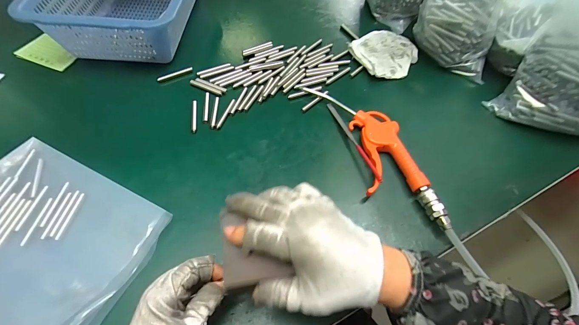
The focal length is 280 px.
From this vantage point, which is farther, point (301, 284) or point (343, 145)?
point (343, 145)

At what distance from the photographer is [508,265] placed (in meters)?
1.095

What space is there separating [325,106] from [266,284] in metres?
0.297

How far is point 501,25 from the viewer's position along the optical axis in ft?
1.496

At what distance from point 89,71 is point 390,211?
1.738 ft

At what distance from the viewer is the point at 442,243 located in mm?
332

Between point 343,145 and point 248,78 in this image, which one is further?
point 248,78

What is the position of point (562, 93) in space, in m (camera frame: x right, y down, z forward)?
(0.371, -0.094, 0.380)

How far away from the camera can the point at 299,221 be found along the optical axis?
226 millimetres

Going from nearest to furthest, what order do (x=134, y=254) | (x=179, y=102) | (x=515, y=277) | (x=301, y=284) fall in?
(x=301, y=284) < (x=134, y=254) < (x=179, y=102) < (x=515, y=277)

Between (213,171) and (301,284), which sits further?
(213,171)

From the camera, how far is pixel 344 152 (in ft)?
1.313

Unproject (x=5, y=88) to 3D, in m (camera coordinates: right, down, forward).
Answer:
(-0.452, -0.119, 0.444)

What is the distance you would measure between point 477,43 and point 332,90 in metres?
0.243

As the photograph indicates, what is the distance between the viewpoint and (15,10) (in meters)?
0.396

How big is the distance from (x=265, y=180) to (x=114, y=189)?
187 mm

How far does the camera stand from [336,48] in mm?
516

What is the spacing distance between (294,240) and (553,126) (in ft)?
1.403

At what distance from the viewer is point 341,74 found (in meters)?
0.477

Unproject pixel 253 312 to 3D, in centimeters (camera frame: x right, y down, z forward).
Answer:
(-3.7, 15.5, 28.8)

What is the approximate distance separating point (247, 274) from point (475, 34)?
492 millimetres

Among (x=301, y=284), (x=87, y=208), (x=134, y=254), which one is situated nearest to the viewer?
(x=301, y=284)

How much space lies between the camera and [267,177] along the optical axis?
14.59 inches
